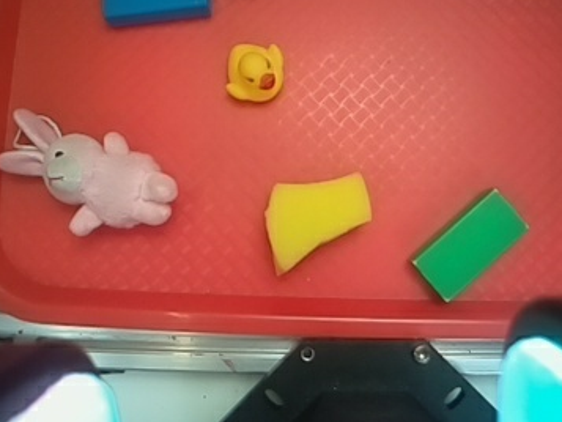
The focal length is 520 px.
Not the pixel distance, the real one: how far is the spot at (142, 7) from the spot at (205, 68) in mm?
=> 48
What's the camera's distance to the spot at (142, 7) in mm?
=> 283
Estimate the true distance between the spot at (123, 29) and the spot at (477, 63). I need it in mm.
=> 207
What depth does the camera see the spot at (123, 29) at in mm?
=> 298
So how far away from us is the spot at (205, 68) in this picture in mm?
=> 294
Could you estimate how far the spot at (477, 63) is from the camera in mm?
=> 288
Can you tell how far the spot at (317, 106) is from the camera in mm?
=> 290
